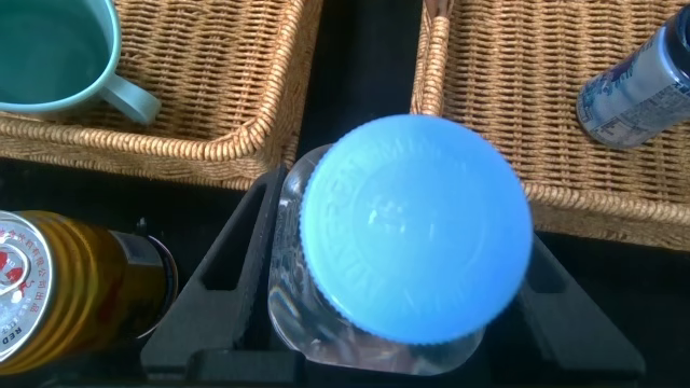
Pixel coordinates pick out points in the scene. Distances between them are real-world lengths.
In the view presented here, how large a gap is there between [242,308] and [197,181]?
0.17 meters

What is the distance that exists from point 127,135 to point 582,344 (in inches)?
7.29

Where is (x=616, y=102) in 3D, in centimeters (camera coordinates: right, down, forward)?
(15.1, -5.2, 19.2)

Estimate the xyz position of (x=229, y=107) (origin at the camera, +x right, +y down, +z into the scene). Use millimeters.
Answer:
(-77, -61, 235)

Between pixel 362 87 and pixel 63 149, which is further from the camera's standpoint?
pixel 362 87

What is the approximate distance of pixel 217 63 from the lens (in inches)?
9.59

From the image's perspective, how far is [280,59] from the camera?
0.561 ft

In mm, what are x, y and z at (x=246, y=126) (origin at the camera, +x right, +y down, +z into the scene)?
(-45, -33, 165)

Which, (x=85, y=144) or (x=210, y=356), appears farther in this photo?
(x=85, y=144)

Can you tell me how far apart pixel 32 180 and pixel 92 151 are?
9.8 cm

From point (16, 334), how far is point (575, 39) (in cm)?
33.9

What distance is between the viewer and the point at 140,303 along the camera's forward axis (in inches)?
6.91

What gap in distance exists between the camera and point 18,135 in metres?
0.16

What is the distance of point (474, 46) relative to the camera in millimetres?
239

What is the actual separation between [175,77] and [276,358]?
23.6 cm

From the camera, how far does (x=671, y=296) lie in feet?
0.67

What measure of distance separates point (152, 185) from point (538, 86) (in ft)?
0.87

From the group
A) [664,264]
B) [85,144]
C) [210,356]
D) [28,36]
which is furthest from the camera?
[664,264]

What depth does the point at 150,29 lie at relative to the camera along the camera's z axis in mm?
251

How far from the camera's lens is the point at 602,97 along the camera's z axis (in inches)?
7.87

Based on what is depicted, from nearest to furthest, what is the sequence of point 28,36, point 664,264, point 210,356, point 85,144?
point 210,356
point 85,144
point 28,36
point 664,264

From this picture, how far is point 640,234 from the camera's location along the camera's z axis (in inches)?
7.66

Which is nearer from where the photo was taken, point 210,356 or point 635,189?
point 210,356
